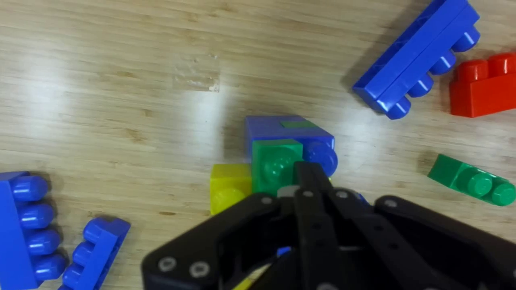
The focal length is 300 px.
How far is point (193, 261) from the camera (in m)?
0.087
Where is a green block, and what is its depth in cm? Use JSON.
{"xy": [452, 172], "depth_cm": 31.6}
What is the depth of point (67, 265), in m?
0.351
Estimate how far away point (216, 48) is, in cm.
30.3
